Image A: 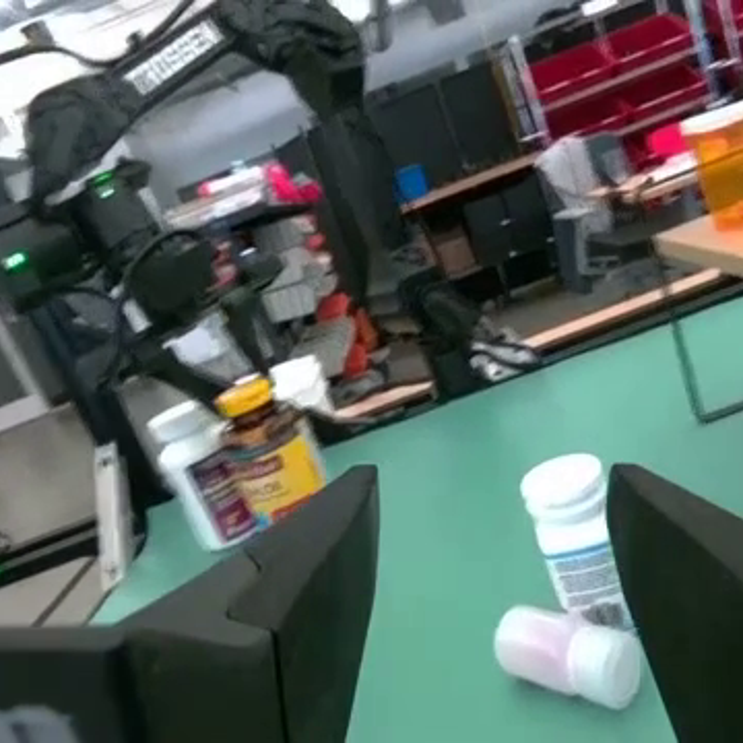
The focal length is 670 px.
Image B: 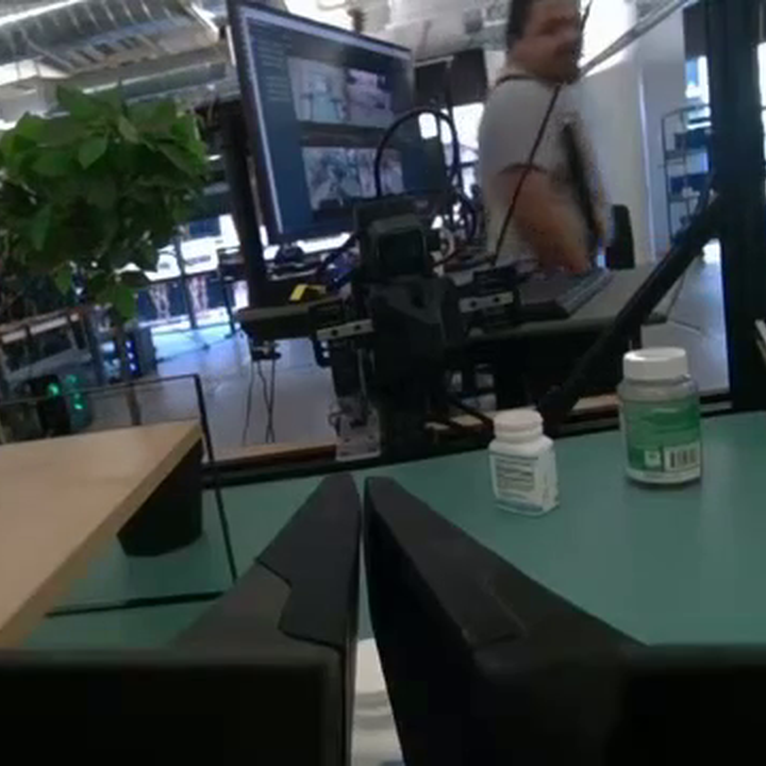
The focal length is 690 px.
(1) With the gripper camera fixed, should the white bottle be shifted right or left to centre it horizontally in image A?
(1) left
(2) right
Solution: 2
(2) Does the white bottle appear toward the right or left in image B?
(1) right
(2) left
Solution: 1
